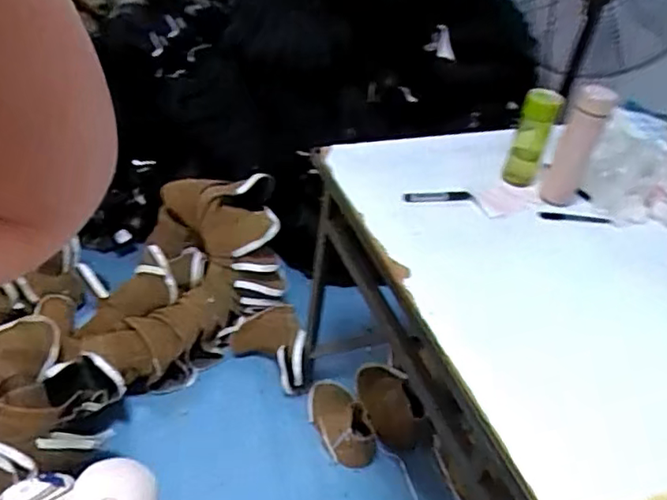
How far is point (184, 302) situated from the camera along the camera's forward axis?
6.111 feet

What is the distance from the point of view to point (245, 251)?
1822 mm

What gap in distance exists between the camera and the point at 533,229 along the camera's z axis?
1.264 meters

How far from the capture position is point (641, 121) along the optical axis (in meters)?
1.651

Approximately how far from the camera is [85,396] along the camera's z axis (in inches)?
57.24

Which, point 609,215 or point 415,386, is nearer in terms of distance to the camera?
point 609,215

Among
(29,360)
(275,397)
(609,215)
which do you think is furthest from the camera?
(275,397)

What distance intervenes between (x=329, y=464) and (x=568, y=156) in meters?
0.964

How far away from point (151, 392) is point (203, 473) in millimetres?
287

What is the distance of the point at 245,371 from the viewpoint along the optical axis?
5.835ft

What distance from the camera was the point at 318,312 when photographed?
80.16 inches

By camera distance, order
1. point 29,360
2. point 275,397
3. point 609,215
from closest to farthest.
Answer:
point 609,215 < point 29,360 < point 275,397

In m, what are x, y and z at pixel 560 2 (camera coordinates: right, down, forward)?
(0.797, -0.870, 2.094)

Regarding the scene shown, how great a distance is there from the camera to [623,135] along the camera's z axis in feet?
5.264

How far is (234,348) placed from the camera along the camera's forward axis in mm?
1818

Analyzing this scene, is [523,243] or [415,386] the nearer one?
[523,243]

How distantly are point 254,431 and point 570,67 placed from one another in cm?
165.7

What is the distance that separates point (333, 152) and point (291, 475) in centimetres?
83.4

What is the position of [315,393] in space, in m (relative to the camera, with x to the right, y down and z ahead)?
(-0.052, 0.409, 1.692)

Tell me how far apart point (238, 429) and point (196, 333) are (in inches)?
14.23

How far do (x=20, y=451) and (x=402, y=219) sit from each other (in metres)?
0.954

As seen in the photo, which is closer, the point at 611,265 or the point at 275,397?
the point at 611,265

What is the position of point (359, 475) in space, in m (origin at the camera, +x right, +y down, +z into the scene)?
(0.068, 0.585, 1.546)
